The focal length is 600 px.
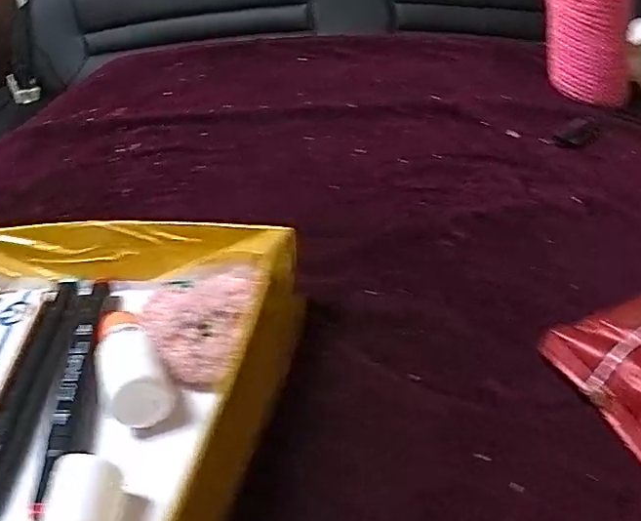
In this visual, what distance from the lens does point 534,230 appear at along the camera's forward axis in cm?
34.5

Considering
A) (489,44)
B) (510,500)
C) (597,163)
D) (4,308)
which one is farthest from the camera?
(489,44)

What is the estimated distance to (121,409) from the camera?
219mm

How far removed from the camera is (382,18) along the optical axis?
1.386 m

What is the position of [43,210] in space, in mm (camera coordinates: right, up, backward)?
(-198, 44, -408)

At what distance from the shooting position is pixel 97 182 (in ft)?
1.423

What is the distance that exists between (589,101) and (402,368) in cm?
39.3

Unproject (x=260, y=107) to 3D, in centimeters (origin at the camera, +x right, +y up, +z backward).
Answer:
(-4.5, 13.5, -51.7)

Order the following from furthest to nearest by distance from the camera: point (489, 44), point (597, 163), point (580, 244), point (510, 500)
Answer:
point (489, 44) > point (597, 163) > point (580, 244) > point (510, 500)

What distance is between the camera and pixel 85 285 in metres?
0.300

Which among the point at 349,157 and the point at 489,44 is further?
the point at 489,44

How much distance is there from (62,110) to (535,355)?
20.69 inches

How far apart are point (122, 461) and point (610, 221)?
0.321 m

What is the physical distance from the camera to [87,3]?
1.459m

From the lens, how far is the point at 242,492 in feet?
0.691

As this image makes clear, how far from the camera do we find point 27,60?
151.8cm

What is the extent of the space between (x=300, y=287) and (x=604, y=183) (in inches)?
9.66

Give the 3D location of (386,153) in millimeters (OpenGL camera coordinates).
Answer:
(50, 78, -429)

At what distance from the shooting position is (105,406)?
0.720ft

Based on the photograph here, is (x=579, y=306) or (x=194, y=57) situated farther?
(x=194, y=57)

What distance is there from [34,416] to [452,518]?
0.587ft

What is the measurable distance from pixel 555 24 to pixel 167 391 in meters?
0.491

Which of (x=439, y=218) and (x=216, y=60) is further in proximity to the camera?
(x=216, y=60)
